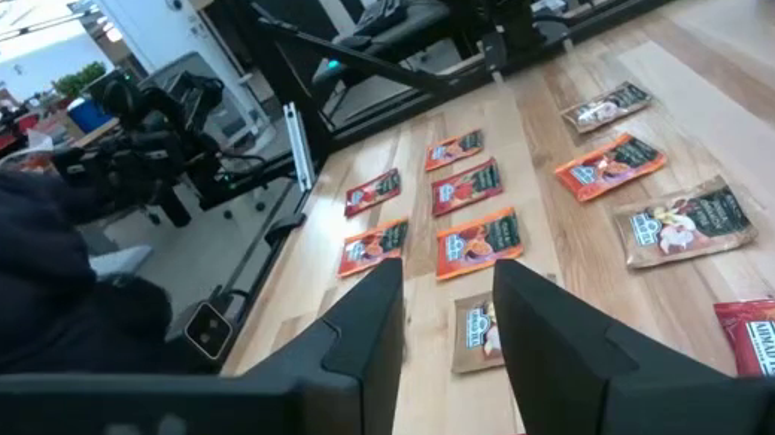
Operator: Relative to the red tea sachet at (x=462, y=189), which way, left or right in the camera view, is the gripper's sideways misalignment? Format: JSON
Robot: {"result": "left"}
Operator: If the gripper moved sideways into the orange sachet at (x=625, y=160), which side of the gripper, left or right, would trail behind the contact, as the camera sees it? Format: JSON
Robot: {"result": "left"}
Operator: If the orange sachet at (x=625, y=160) had been mistakenly moved to exactly where the red tea sachet at (x=462, y=189) is, which way would it need to go back in the image, left or right? Format: JSON
Robot: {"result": "right"}
